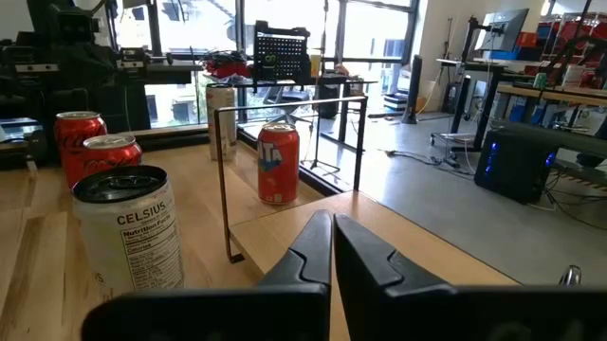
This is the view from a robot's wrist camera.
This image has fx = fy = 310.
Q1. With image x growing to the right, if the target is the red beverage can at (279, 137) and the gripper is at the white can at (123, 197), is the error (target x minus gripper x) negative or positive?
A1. positive

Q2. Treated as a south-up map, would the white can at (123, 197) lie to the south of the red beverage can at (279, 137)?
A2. no

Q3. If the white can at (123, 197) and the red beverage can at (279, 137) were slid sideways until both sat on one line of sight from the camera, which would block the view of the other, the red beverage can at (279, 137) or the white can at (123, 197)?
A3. the white can

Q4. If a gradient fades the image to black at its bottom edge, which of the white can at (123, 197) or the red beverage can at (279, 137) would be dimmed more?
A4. the white can

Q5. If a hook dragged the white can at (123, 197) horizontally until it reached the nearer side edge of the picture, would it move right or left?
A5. left

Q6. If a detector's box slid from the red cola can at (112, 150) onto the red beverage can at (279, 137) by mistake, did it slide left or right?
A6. right

